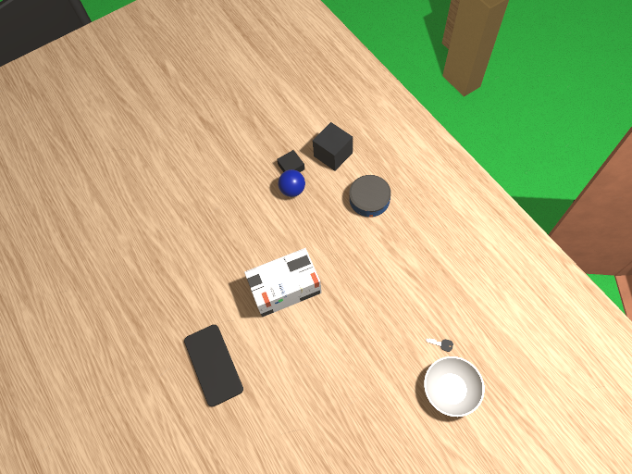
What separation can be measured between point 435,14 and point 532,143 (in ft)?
2.679

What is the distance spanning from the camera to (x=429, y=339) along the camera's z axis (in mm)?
1032

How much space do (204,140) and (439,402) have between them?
0.742 metres

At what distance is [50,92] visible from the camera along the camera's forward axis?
1.330 m

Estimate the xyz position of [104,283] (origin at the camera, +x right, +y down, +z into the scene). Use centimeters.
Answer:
(-42.3, 9.3, 111.3)

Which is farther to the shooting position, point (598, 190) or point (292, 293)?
point (598, 190)

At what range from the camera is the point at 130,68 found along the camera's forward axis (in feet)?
4.432

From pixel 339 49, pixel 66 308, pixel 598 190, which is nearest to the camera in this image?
pixel 66 308

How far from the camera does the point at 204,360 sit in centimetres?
102.9

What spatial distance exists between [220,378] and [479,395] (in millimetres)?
460

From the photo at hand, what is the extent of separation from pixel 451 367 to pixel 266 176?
543mm

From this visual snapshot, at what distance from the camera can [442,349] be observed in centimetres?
102.3

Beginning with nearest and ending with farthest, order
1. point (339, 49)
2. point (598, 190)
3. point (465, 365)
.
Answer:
point (465, 365), point (339, 49), point (598, 190)

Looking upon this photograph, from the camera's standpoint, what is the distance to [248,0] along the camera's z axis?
56.27 inches

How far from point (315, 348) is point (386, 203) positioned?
0.323m

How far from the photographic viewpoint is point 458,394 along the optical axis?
3.235ft

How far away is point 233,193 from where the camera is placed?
1187mm

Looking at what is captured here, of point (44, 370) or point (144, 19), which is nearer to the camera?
point (44, 370)

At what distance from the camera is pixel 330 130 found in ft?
3.844

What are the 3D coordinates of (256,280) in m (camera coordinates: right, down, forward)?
(-0.109, 0.081, 1.029)

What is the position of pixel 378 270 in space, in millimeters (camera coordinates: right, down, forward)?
(124, 67, 1097)

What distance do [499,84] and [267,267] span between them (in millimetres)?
1831
